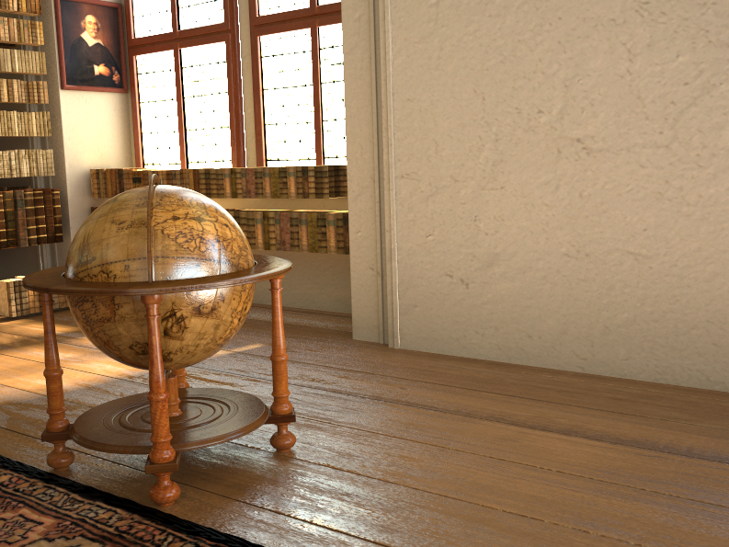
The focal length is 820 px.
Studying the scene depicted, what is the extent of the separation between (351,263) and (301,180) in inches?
40.4

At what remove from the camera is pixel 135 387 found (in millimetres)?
5523

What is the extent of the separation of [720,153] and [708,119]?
0.21 metres

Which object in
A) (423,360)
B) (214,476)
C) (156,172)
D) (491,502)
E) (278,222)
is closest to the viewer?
(491,502)

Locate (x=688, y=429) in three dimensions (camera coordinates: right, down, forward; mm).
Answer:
(1720, 831, 4345)

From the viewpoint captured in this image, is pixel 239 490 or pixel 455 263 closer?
pixel 239 490

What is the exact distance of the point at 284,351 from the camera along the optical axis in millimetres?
4141

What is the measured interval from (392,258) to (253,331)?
164 cm

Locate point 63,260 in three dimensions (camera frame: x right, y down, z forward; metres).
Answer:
(-3.35, -0.14, 9.07)

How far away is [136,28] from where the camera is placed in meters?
9.18

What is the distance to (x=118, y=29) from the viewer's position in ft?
30.4

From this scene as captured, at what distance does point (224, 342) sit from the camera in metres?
3.93

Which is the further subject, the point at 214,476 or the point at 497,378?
the point at 497,378

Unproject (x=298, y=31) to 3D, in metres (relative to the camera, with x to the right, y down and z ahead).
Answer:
(-0.64, -2.32, 7.83)

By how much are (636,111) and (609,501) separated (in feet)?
8.63

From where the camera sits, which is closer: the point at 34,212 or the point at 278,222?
the point at 278,222

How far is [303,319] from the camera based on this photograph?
7.70 metres

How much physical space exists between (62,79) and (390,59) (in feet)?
14.2

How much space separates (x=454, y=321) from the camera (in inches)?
239

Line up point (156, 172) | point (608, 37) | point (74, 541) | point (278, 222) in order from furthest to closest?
point (156, 172), point (278, 222), point (608, 37), point (74, 541)

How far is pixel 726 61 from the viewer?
4.76m

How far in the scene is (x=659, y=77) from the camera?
4985mm

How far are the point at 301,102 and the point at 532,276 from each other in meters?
3.33
